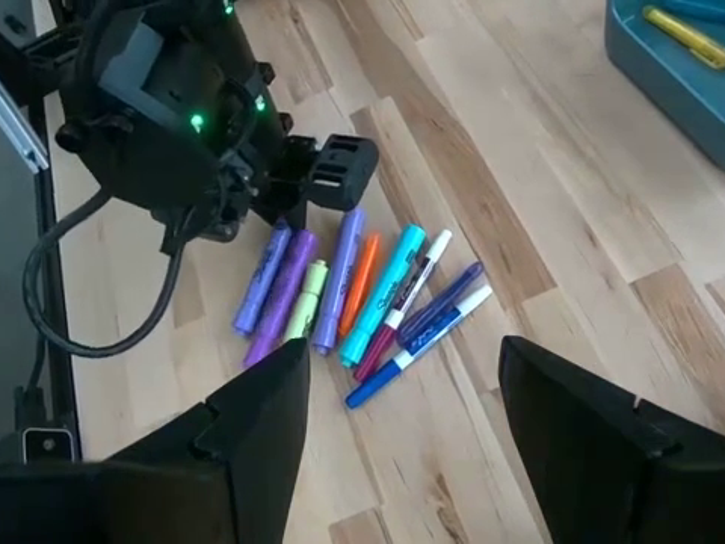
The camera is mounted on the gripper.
tool-frame up/down offset to the yellow marker at (715, 55) = 8.3 cm up.
the yellow marker at (715, 55) offset left or right = 27.1 cm right.
the green marker at (305, 304) left-right offset = 5.7 cm left.
range to the yellow marker at (715, 55) = 38.9 cm.
the green marker at (305, 304) distance from lens = 38.9 cm.
